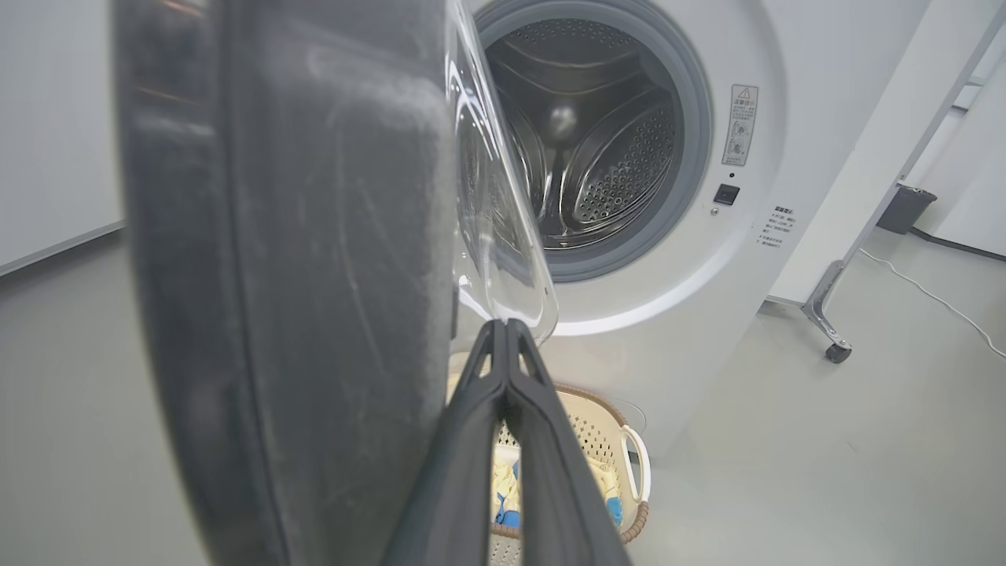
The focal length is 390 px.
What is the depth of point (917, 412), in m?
0.900
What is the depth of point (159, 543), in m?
0.442
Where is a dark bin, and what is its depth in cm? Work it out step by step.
Pixel: (903, 209)
Edge pixels: (895, 232), (918, 188)
Size in pixels = √((918 − 895)² + (232 − 188)²) = 50 px
Physical size ≈ 29.9 cm
Distance = focal length × physical size ÷ size in pixels = 390 × 29.9 ÷ 50 = 233.2 cm
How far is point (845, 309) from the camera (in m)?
1.327
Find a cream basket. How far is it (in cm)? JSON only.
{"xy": [589, 428], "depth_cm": 59.5}
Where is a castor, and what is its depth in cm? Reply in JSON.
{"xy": [833, 345], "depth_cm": 104.0}
